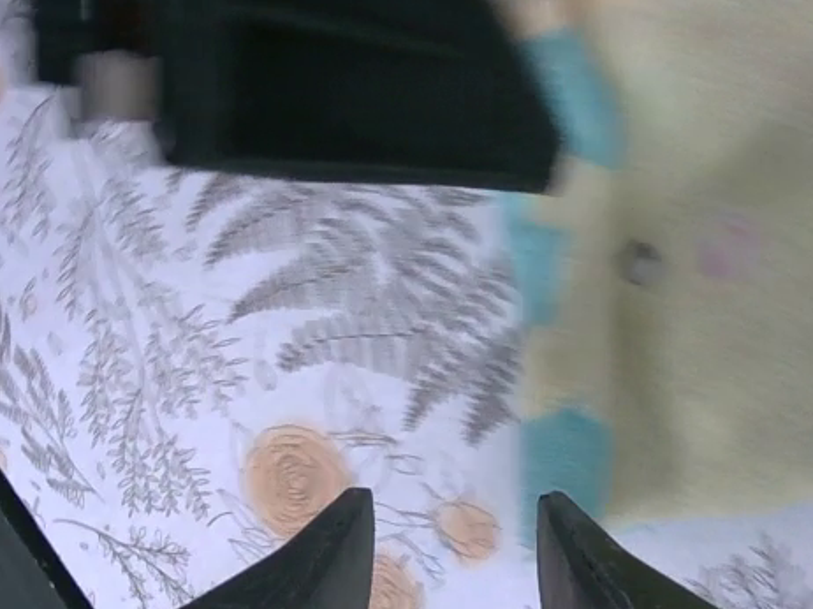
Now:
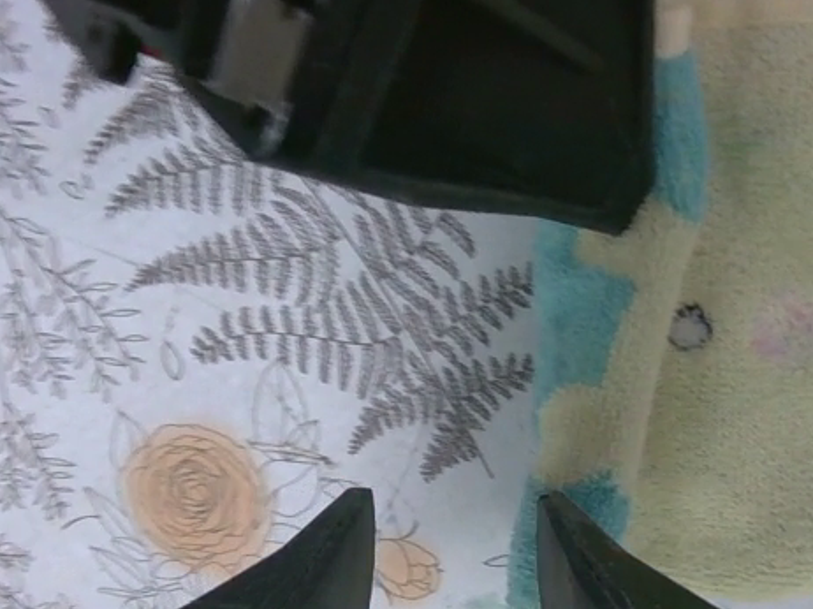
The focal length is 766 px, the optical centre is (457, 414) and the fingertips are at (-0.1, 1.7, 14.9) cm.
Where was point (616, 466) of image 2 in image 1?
[592, 399]
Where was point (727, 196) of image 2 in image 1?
[642, 140]
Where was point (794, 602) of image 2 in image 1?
[798, 506]
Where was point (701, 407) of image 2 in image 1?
[664, 333]
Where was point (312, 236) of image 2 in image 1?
[351, 253]
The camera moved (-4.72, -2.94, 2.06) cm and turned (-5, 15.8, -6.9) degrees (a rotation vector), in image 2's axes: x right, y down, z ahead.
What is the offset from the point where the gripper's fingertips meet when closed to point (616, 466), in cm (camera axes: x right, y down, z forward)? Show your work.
In image 1: (592, 399)
Lens distortion: small
Corrected for the turn = (592, 399) rotated by (5, -15.8, 6.9) degrees = (385, 336)
Parallax in x = 385 - 616 = -231 px
Pixels from centre = 385 - 457 = -72 px
Depth = (focal length · move right - pixels from centre · move ahead) / parallax = (766 · (-4.72) - (-72) · 2.06) / (-231) = (-3615.52 - (-148.32)) / (-231) = -3467.2 / (-231) = 15.0 cm
Right of the camera = (x - centre x) · depth / focal length = (616 - 457) · 15.0 / 766 = 3.1 cm
Down from the camera = (y - centre y) · depth / focal length = (466 - 414) · 15.0 / 766 = 1.0 cm
Offset = (right, down, depth) - fingertips = (3.1, 1.0, 15.0) - (-0.1, 1.7, 14.9) = (3.2, -0.7, 0.1) cm
Between the fingers? maybe
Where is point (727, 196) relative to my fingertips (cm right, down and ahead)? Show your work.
In image 1: (642, 140)
Lens distortion: small
Corrected for the turn = (642, 140) rotated by (5, -15.8, 6.9) degrees = (466, 84)
Parallax in x = 466 - 727 = -261 px
Pixels from centre = 466 - 457 = 9 px
Depth = (focal length · move right - pixels from centre · move ahead) / parallax = (766 · (-4.72) - 9 · 2.06) / (-261) = (-3615.52 - 18.54) / (-261) = -3634.06 / (-261) = 13.9 cm
Right of the camera = (x - centre x) · depth / focal length = (727 - 457) · 13.9 / 766 = 4.9 cm
Down from the camera = (y - centre y) · depth / focal length = (196 - 414) · 13.9 / 766 = -4.0 cm
Offset = (right, down, depth) - fingertips = (4.9, -4.0, 13.9) - (-0.1, 1.7, 14.9) = (5.0, -5.7, -1.0) cm
Between the fingers? no
